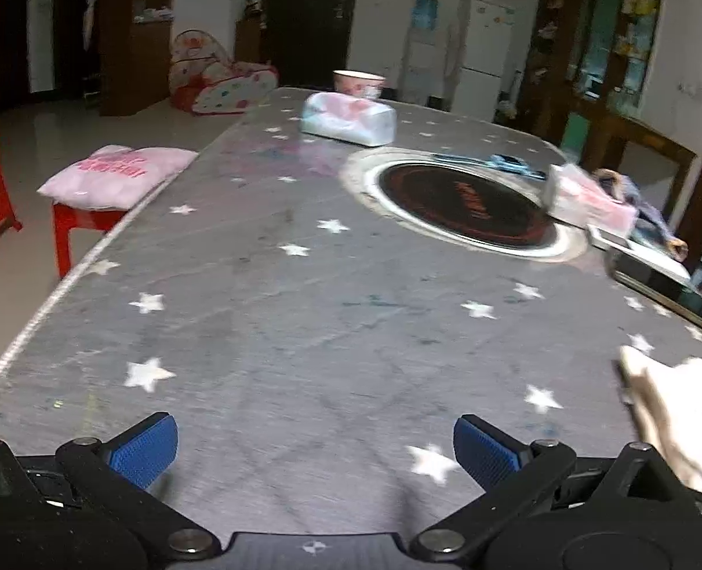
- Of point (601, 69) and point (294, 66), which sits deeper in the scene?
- point (294, 66)
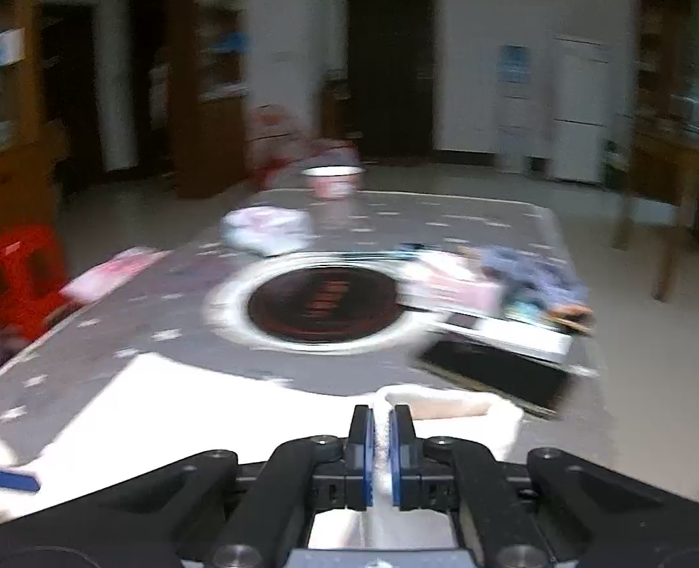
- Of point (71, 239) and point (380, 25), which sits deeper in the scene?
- point (380, 25)
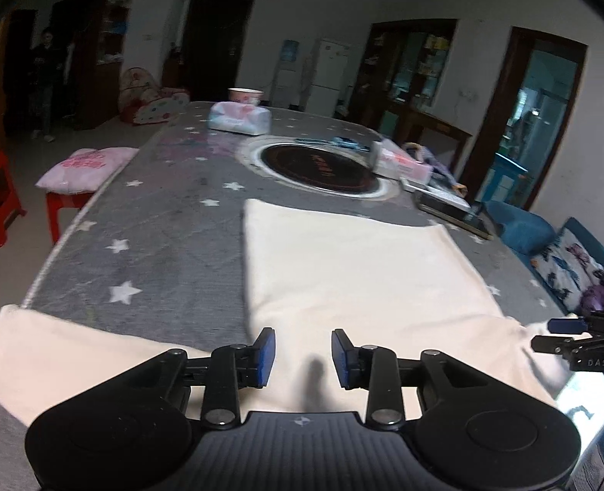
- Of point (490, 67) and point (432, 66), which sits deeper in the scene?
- point (432, 66)
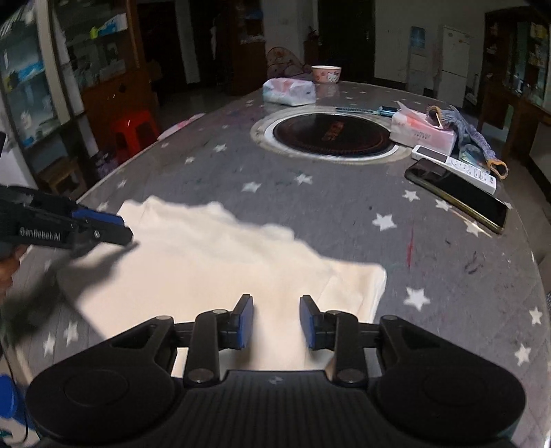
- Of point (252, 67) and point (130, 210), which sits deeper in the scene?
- point (252, 67)
